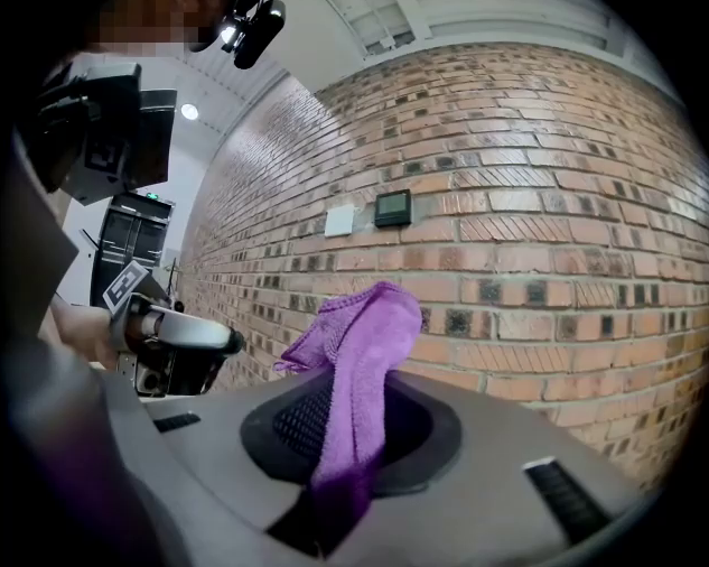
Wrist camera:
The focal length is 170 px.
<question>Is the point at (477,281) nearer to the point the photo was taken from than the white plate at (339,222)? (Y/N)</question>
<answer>Y</answer>
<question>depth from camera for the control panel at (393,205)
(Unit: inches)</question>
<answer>14.7 inches</answer>
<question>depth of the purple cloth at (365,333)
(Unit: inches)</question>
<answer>3.8 inches</answer>
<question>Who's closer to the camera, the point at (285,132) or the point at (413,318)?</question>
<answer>the point at (413,318)</answer>
